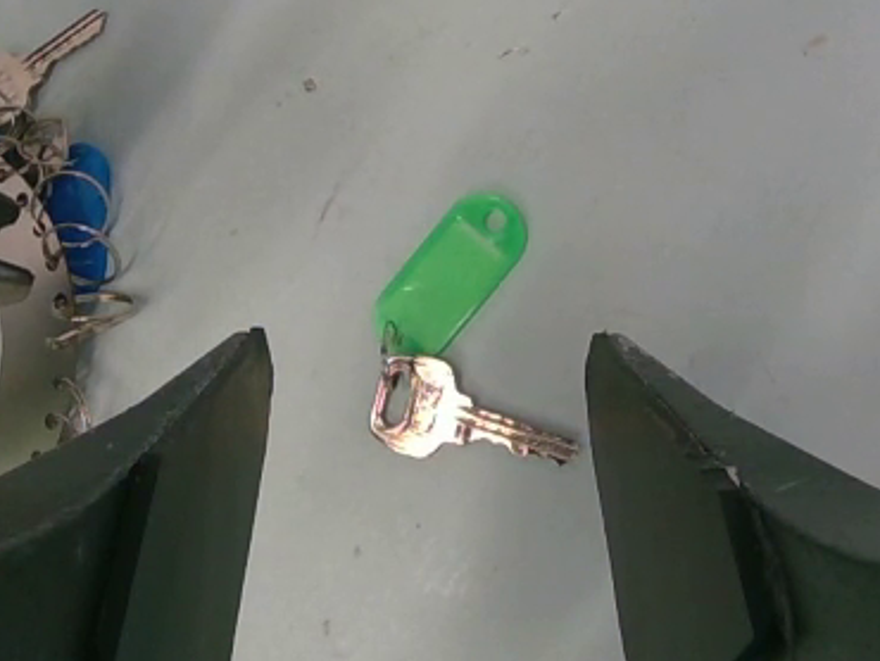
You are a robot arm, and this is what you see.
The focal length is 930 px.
Q: Relative to where the hand is now, is the green tag at (x=479, y=241) left or right? Use a full sentence.
A: For alignment with the green tag at (x=479, y=241), the direction of travel is right.
Q: How much distance separates the camera from the green tag at (x=479, y=241)? A rough figure will do. Use a full sentence.
A: In this image, the depth of the green tag at (x=479, y=241) is roughly 9 in.
